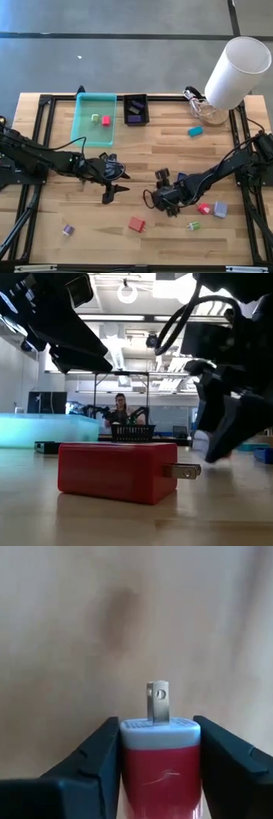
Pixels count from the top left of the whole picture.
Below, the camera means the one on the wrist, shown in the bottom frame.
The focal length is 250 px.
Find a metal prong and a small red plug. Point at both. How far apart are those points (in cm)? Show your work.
Metal prong: pixel (157, 702), depth ≈ 9.2 cm
Small red plug: pixel (161, 769), depth ≈ 8.3 cm
Gap across the image ≈ 2.2 cm
Depth gap = 9.2 - 8.3 = 0.9 cm
Distance = sqrt(gap across the image^2 + depth gap^2) = sqrt(2.2^2 + 0.9^2) = 2.4 cm
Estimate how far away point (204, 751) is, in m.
0.087
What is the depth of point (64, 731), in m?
0.109
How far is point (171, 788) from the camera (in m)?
0.084
